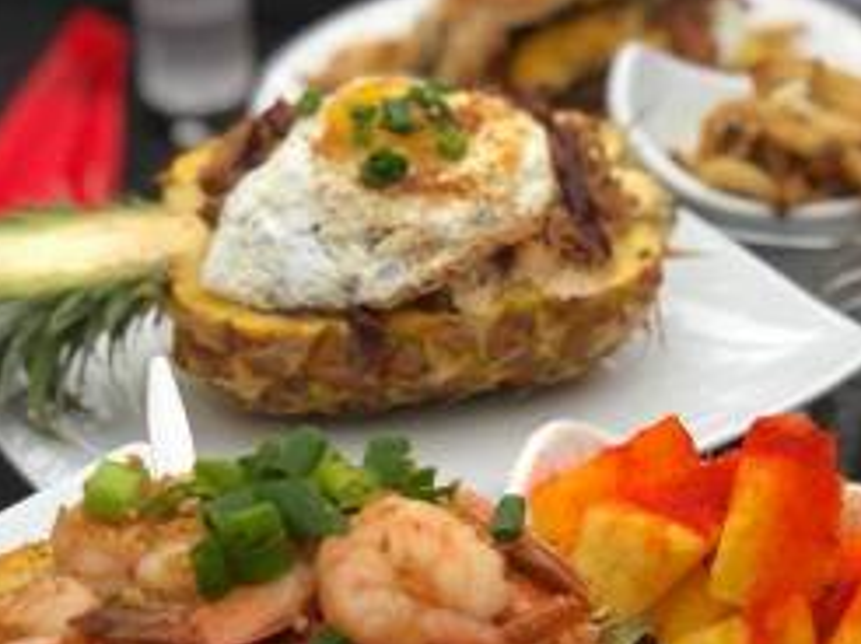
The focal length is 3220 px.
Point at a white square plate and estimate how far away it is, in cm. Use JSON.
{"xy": [652, 376], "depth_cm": 103.6}
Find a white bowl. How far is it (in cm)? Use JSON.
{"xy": [859, 516], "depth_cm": 88.9}
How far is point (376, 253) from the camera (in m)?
0.993
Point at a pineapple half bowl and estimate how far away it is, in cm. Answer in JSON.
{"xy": [411, 250], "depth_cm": 99.3}
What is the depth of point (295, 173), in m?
1.000
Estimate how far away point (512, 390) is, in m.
1.035
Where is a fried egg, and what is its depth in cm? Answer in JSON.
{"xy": [383, 201], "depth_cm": 99.0}
